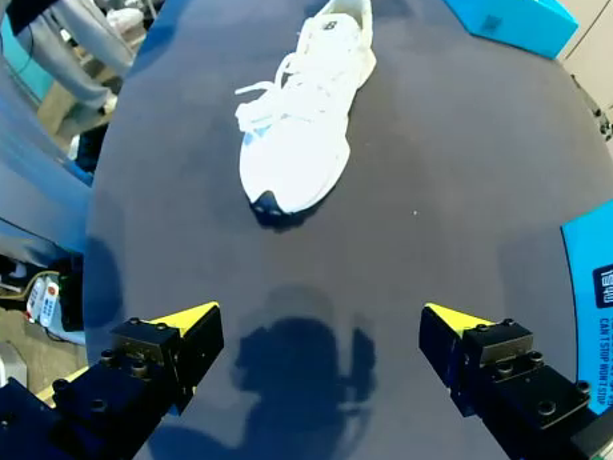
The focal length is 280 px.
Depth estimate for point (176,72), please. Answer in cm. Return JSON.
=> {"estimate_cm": 34.4}
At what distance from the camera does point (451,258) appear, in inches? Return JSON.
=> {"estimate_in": 10.8}
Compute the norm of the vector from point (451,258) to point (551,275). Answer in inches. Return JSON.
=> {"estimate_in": 6.7}
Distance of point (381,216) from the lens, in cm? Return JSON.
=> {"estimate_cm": 28.7}
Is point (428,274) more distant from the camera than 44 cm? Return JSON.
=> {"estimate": false}
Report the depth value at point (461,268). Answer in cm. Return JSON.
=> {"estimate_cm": 27.1}
